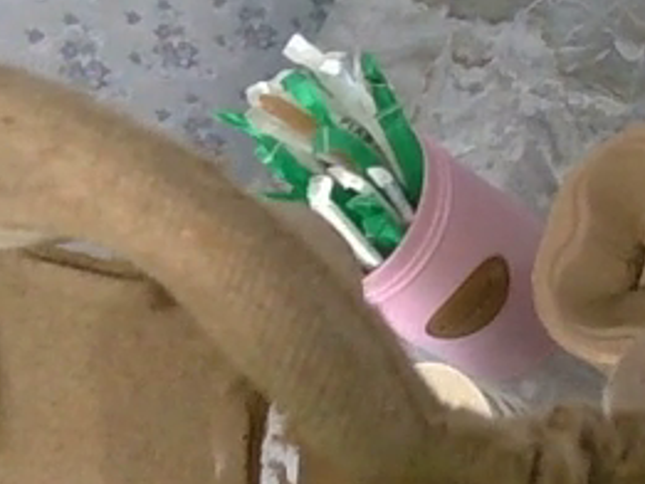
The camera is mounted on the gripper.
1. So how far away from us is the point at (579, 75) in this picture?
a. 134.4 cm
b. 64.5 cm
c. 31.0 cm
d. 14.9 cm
b. 64.5 cm
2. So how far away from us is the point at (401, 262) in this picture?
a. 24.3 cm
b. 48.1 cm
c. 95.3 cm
b. 48.1 cm
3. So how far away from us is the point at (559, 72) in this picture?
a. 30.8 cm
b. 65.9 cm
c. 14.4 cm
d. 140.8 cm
b. 65.9 cm
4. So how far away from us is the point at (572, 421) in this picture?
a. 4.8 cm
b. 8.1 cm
b. 8.1 cm
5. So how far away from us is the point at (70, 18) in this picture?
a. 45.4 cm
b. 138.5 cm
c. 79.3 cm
c. 79.3 cm
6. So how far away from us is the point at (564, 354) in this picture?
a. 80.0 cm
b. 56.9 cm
b. 56.9 cm
